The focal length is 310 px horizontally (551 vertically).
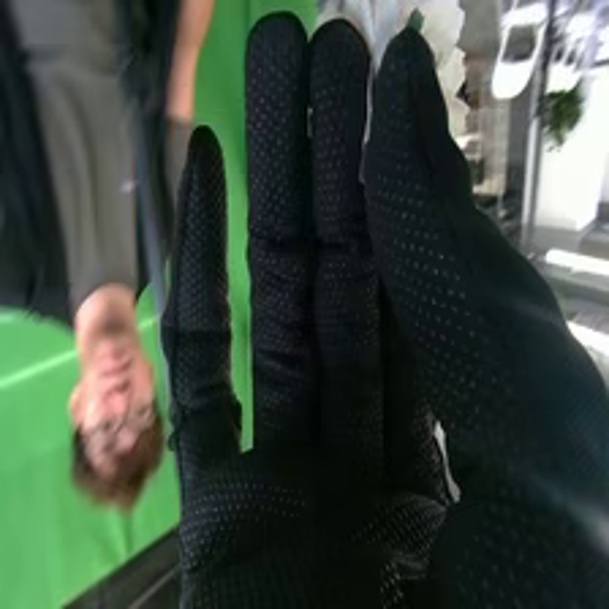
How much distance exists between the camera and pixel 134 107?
323 mm

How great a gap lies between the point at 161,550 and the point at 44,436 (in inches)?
62.43

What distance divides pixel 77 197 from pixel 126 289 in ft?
0.471

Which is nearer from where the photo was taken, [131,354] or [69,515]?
[131,354]

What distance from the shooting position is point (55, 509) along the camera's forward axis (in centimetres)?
111.3

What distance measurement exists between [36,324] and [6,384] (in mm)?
131

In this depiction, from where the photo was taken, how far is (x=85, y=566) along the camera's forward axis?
1187mm

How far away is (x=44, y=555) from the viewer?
111.3cm

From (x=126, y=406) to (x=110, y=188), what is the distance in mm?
267

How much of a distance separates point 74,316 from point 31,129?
22.9 centimetres

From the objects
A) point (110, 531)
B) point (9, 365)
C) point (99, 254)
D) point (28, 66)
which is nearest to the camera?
point (28, 66)

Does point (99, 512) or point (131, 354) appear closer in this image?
point (131, 354)

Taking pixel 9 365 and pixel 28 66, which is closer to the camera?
pixel 28 66

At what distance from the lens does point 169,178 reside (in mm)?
733

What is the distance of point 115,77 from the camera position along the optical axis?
2.027 feet

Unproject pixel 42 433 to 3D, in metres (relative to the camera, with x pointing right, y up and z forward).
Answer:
(-0.925, -0.257, 1.061)

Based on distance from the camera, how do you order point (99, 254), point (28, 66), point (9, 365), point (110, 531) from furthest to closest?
point (110, 531) > point (9, 365) > point (99, 254) > point (28, 66)

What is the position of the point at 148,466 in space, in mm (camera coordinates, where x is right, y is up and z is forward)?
(-374, -216, 717)

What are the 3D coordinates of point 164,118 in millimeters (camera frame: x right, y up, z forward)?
(-332, 240, 708)

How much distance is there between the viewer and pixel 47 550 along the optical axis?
1.114m

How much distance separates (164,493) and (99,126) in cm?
96.4

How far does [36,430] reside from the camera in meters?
1.052

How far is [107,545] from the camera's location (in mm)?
1218
